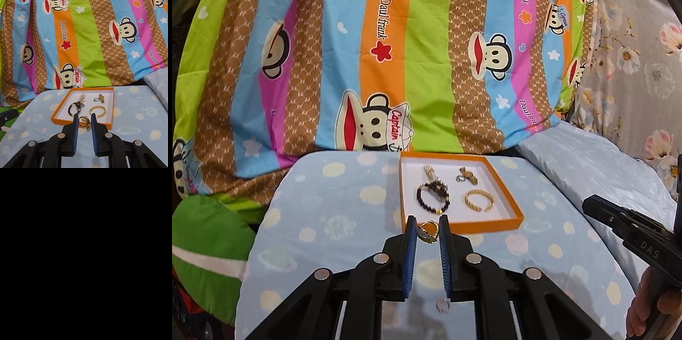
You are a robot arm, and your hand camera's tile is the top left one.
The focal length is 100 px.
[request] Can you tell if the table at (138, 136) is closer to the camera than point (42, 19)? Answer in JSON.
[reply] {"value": true}
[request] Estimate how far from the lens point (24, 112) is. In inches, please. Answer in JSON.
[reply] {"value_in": 16.4}
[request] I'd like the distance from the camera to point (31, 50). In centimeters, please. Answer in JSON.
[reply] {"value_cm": 66.3}
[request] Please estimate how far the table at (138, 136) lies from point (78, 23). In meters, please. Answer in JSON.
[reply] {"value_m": 0.679}
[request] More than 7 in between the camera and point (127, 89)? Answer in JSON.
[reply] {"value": true}
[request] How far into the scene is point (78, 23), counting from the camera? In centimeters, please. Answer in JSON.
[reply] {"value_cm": 55.7}
